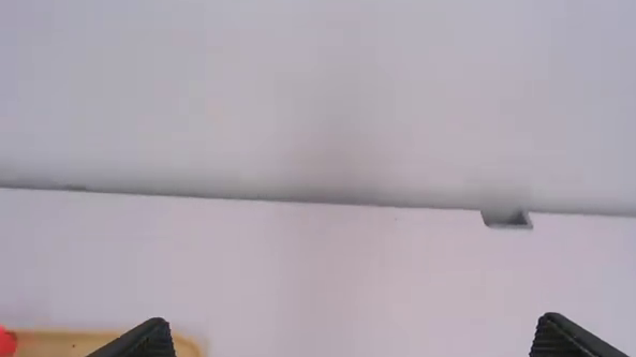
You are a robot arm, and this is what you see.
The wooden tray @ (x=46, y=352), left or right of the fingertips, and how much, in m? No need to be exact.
0.28 metres left
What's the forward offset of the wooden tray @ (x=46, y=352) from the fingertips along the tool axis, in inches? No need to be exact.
8 inches
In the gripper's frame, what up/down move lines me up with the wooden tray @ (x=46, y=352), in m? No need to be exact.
0.23 metres down
